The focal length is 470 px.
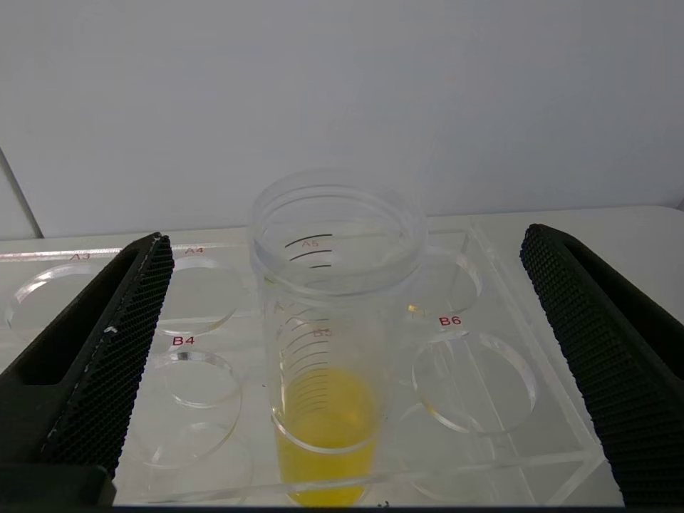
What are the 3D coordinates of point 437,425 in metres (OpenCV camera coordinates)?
(0.036, 0.065, 0.180)

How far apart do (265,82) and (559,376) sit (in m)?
0.187

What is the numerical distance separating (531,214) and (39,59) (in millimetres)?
275

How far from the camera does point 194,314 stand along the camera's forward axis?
0.683 ft

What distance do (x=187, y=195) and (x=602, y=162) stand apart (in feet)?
0.790

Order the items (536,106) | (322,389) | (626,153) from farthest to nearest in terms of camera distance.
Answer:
1. (626,153)
2. (536,106)
3. (322,389)

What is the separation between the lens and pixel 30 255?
0.785 ft

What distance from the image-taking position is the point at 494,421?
0.608 ft

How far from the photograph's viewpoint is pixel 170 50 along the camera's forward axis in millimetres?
200

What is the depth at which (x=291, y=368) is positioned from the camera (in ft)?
0.418

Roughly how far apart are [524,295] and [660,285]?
7.7 cm

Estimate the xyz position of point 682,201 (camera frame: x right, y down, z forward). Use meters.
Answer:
(0.220, -0.035, 0.315)

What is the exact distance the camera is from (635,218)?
0.986 ft

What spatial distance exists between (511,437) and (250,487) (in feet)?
0.330

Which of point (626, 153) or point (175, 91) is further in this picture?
point (626, 153)

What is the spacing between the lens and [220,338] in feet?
0.649

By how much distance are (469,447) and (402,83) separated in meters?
0.166

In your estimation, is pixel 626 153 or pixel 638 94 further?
pixel 626 153

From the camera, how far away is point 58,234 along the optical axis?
0.830ft

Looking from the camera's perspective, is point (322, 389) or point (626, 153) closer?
point (322, 389)

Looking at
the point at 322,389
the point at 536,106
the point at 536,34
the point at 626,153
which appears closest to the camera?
the point at 322,389

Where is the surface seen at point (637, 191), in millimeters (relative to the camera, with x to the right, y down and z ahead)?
(184, -41, 302)

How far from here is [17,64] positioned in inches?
7.56
